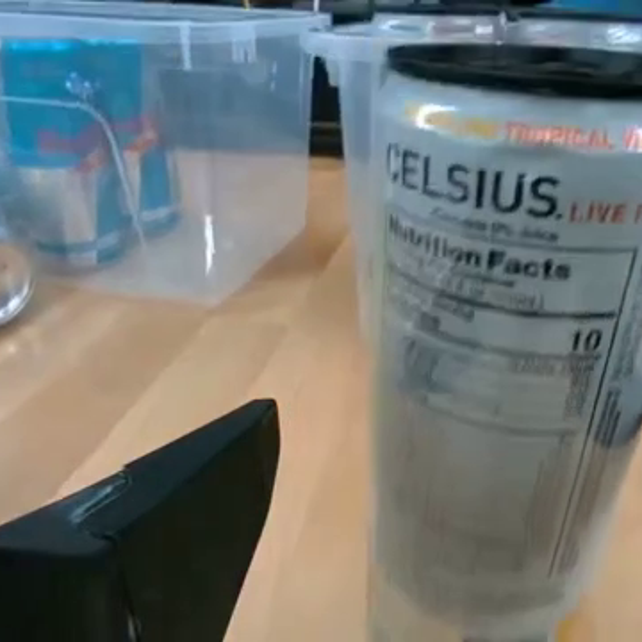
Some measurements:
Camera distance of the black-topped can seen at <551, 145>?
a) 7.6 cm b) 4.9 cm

a

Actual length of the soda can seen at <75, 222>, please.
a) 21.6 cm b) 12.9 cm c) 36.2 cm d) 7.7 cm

b

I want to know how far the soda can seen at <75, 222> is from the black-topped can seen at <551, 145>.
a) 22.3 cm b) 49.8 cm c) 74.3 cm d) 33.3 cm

d

